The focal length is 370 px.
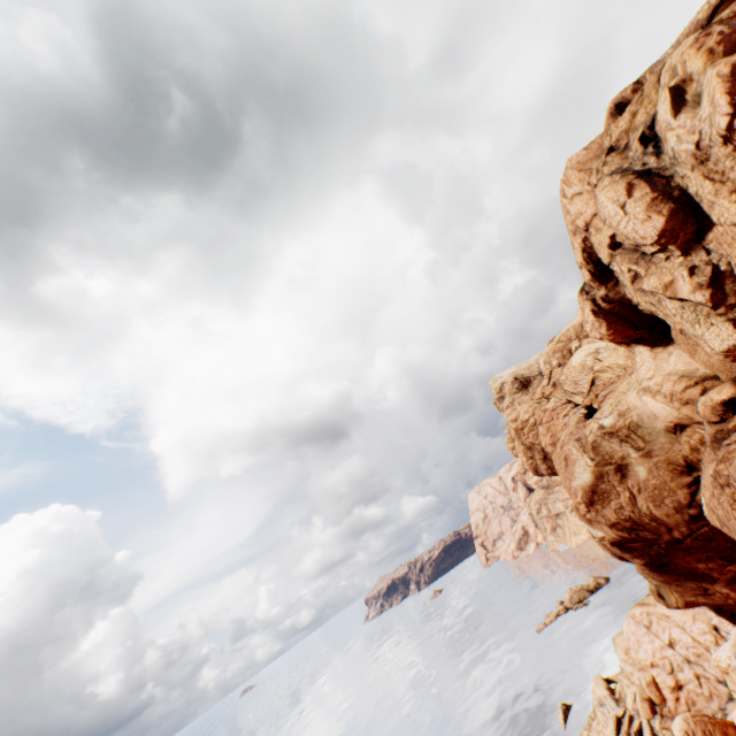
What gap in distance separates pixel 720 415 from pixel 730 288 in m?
5.82

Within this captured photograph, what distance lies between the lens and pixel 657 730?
30547mm

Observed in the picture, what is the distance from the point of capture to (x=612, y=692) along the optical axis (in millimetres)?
35844

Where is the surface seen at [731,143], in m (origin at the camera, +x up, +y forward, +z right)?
(7.25, 11.87, 11.74)

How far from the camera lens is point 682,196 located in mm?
13289

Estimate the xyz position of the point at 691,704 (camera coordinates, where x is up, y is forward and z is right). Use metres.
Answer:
(-27.54, 30.12, 26.50)

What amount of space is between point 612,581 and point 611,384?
64.9 meters

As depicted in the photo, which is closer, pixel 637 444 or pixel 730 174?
pixel 730 174

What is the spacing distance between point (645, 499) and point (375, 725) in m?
91.4

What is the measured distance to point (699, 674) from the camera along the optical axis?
2983cm

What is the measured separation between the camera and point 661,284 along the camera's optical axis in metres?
14.3

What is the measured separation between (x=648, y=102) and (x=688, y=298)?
33.2 ft

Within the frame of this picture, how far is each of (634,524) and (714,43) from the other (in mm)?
24206

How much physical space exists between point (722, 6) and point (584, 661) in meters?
70.7

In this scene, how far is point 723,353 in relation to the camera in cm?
1411

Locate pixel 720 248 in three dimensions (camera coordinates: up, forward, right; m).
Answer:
(4.15, 12.84, 12.29)

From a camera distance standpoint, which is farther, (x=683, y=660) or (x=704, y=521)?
(x=683, y=660)

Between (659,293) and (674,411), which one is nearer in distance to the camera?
(659,293)

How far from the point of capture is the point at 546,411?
63438mm

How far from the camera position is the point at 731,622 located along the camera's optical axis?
27312mm

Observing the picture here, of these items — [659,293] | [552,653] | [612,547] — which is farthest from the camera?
[552,653]

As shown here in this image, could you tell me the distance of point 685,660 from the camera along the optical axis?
1200 inches

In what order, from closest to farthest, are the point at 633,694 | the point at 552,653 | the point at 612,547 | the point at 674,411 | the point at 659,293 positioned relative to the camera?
the point at 659,293, the point at 674,411, the point at 612,547, the point at 633,694, the point at 552,653
